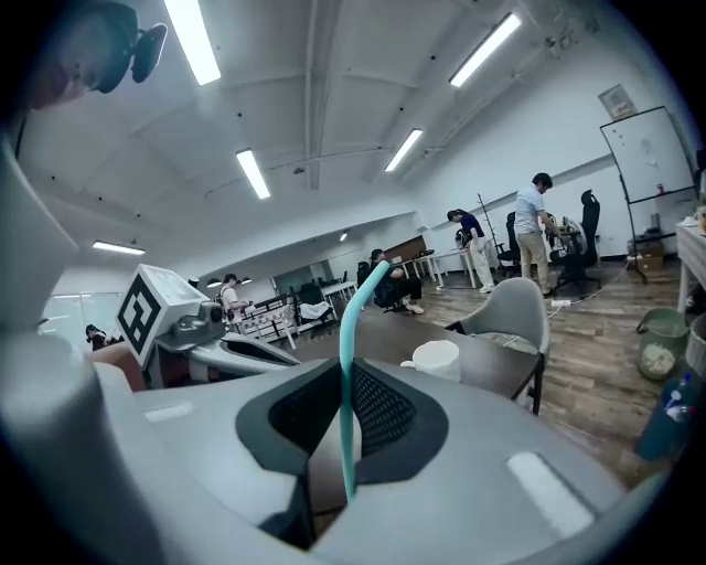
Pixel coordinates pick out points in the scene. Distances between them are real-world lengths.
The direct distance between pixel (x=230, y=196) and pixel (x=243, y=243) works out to 1.11 m.
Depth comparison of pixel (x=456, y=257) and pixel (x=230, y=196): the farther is pixel (x=456, y=257).
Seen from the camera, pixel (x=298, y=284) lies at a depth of 5.17 m.
